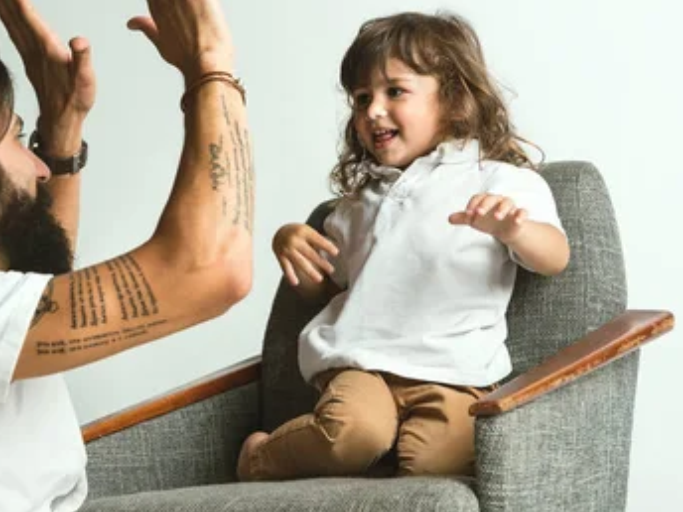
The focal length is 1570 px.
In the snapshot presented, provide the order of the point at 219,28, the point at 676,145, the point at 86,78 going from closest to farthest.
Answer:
1. the point at 219,28
2. the point at 86,78
3. the point at 676,145

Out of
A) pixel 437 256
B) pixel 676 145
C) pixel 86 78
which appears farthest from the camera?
pixel 676 145

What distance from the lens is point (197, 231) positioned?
151cm

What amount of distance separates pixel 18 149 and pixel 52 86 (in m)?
0.24

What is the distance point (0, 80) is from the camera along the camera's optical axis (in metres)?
1.76

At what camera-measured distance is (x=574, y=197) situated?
2.47 meters

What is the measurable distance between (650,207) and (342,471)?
3.65ft

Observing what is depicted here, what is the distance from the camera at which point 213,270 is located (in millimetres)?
1509

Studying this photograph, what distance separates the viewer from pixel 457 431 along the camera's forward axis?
2.29 meters

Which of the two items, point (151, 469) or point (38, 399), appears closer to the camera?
point (38, 399)

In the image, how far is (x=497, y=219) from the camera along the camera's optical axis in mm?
2207

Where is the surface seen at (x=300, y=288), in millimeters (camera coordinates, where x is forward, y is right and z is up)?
(2625, -68, -55)

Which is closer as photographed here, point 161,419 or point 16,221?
point 16,221

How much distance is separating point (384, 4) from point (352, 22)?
0.25 feet

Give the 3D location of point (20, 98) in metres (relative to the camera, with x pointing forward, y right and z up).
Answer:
(3.51, -0.72, 0.36)

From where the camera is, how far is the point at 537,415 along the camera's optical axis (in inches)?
80.9

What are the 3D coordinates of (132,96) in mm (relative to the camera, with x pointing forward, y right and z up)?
(3404, -457, 348)

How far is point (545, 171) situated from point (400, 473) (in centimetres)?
57

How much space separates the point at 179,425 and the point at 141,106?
1.07 meters

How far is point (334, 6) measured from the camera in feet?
10.8

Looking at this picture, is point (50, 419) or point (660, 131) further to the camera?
point (660, 131)

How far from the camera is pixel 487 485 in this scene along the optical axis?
6.51 ft

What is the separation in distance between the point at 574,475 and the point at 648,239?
1.10m
